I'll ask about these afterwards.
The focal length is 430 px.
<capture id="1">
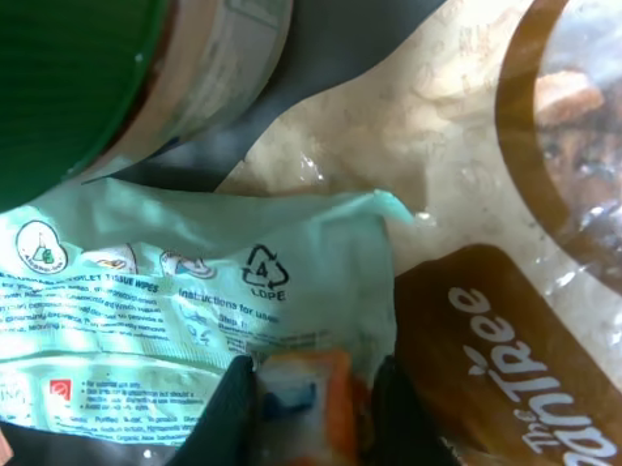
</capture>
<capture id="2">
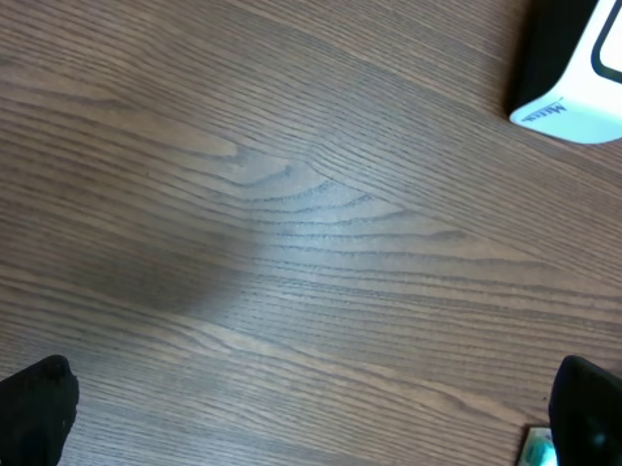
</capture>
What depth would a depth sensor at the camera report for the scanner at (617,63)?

27.8 centimeters

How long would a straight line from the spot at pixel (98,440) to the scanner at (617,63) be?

42.1 centimeters

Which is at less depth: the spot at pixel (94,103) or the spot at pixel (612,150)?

the spot at pixel (94,103)

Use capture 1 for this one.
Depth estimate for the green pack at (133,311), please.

9.3 centimeters

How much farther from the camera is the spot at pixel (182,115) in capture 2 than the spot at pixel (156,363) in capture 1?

18.0 centimeters

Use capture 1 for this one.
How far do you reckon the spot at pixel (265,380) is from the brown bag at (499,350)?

4.6 centimeters

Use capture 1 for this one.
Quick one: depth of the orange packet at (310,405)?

7.0 centimeters

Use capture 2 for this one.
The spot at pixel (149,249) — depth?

27.8 centimeters

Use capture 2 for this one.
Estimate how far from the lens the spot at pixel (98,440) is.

27.7 centimeters

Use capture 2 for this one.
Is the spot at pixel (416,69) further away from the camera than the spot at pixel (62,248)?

yes

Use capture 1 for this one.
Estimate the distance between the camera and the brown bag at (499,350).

8.4 centimeters

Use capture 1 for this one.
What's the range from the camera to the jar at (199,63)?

5.7 centimeters

